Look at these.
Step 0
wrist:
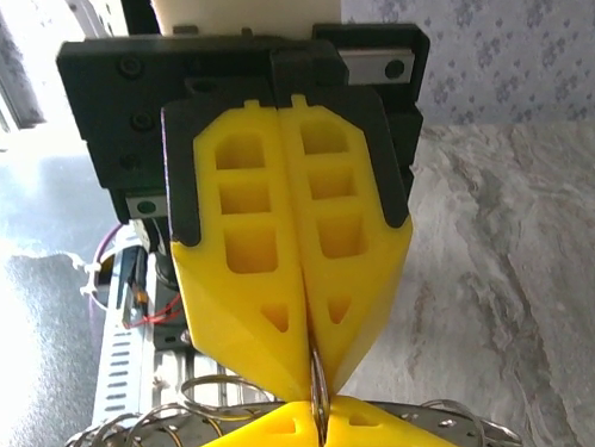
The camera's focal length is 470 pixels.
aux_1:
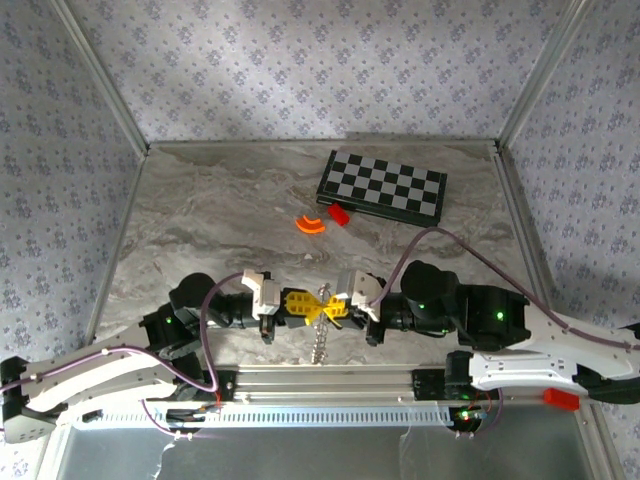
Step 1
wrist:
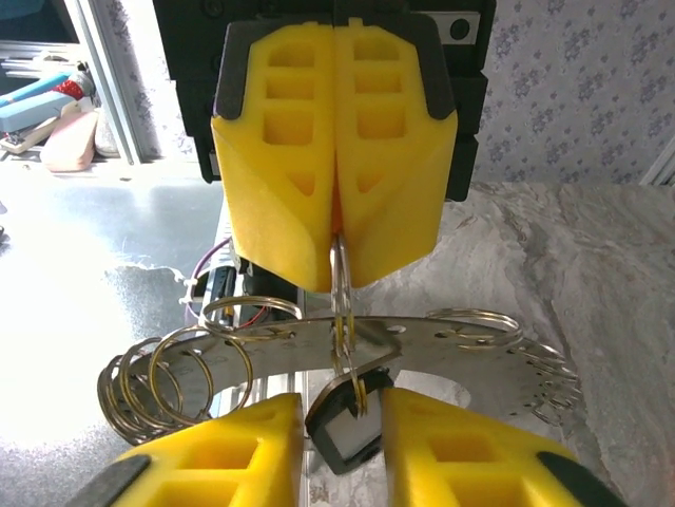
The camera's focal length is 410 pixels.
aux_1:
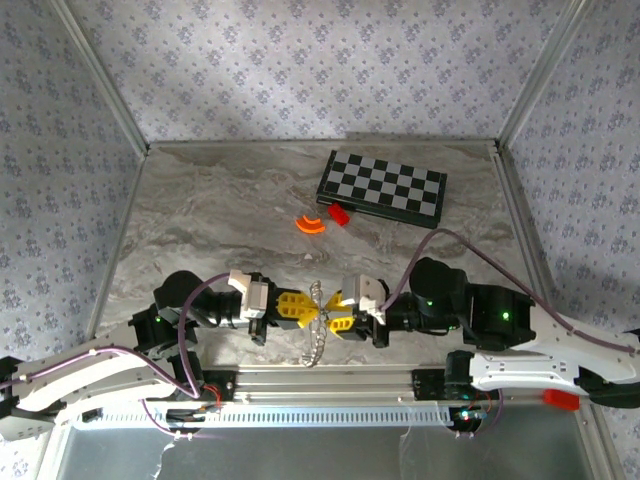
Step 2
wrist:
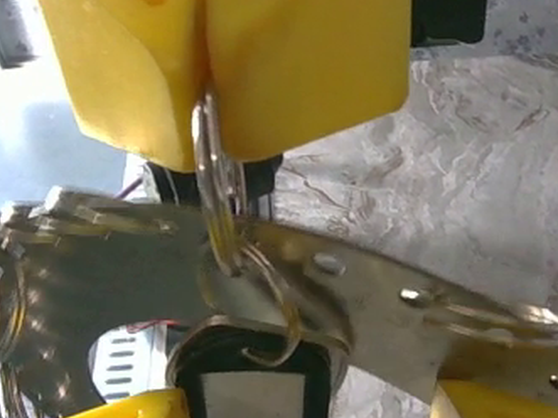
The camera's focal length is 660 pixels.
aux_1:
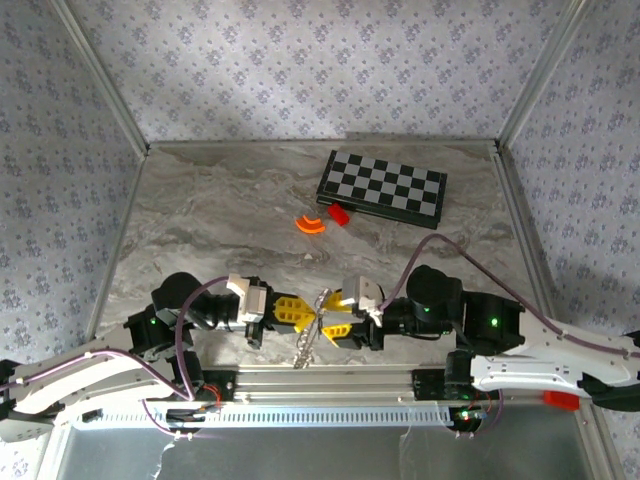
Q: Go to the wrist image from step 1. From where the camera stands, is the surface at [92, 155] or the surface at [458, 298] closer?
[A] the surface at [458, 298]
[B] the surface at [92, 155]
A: [A]
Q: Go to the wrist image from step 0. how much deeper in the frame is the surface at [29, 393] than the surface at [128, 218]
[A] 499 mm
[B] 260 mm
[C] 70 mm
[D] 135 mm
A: [B]
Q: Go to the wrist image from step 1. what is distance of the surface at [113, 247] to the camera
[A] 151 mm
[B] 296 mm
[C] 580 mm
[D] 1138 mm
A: [C]
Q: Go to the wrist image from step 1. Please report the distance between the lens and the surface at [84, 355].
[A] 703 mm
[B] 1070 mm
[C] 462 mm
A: [C]
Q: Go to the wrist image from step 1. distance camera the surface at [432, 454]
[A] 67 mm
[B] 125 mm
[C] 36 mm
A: [A]
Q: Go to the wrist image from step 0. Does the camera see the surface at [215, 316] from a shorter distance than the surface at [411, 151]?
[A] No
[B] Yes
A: [B]
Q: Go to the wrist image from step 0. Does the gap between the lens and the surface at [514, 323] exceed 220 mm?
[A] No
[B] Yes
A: [B]
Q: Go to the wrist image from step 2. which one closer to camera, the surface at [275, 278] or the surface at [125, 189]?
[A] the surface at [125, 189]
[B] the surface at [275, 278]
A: [B]
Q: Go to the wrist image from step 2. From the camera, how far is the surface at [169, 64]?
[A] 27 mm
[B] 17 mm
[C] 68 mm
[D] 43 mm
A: [C]
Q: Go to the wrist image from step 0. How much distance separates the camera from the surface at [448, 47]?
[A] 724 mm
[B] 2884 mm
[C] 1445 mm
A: [A]
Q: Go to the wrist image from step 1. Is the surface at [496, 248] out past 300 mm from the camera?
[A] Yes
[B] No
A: [A]
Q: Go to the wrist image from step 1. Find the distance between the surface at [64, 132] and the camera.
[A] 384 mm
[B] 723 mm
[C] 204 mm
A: [B]
